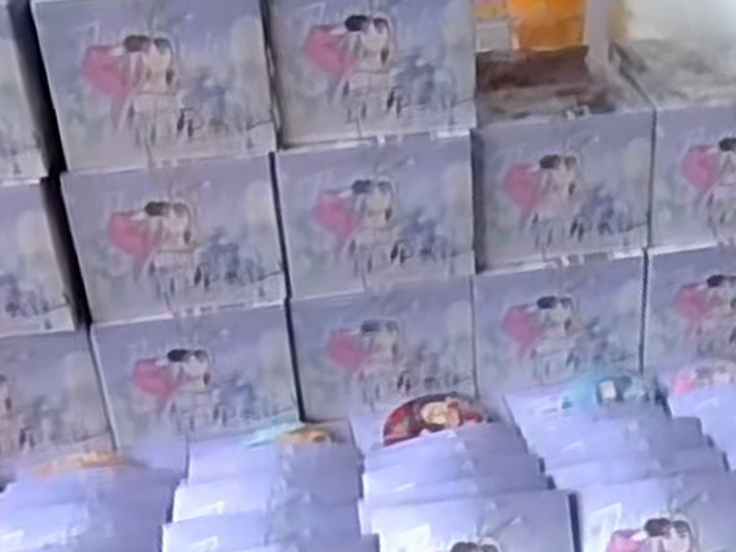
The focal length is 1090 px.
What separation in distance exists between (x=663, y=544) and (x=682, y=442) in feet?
0.255

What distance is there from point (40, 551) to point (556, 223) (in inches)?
12.33

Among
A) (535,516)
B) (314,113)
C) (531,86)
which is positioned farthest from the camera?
(531,86)

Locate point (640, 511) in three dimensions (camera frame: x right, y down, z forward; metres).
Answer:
(0.127, 0.110, 0.503)

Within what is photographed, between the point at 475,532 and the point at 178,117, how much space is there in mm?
247

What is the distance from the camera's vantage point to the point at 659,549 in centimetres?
49.7

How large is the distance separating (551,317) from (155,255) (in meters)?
0.229

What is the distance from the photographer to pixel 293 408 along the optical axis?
2.115 feet

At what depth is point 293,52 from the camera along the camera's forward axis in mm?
545

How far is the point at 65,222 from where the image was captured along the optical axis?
1.871 feet

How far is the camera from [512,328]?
64.2 cm

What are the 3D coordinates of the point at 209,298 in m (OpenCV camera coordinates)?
(-0.084, 0.011, 0.604)

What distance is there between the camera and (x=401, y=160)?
58.0cm

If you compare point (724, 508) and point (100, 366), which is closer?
point (724, 508)

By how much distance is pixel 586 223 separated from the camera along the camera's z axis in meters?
0.617

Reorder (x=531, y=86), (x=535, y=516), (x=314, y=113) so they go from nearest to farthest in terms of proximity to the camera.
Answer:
1. (x=535, y=516)
2. (x=314, y=113)
3. (x=531, y=86)

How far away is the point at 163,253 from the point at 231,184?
5.4 centimetres

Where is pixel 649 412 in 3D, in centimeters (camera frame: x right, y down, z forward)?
(16.0, 7.7, 60.7)

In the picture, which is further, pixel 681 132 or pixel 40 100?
pixel 681 132

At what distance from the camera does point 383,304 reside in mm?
621

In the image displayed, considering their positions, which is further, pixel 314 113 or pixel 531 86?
pixel 531 86

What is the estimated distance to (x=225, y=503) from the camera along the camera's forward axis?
21.28 inches

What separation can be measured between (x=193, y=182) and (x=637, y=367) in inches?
11.47
